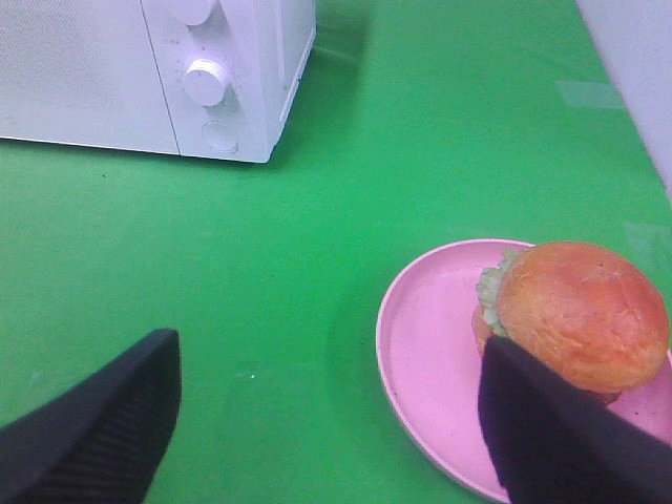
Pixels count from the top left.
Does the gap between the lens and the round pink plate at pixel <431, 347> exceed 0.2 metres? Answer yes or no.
Yes
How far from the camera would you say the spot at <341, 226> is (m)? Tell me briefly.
It's about 0.489 metres away.
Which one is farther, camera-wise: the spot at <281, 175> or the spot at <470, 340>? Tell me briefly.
The spot at <281, 175> is deeper.
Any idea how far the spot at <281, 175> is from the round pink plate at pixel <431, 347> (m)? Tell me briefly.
0.238 metres or so.
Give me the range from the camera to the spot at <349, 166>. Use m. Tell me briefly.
Somewhere near 0.548 metres.
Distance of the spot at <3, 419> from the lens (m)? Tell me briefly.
It's roughly 0.364 metres from the lens.
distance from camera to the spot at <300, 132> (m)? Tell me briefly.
The camera is 0.589 metres from the spot at <300, 132>.
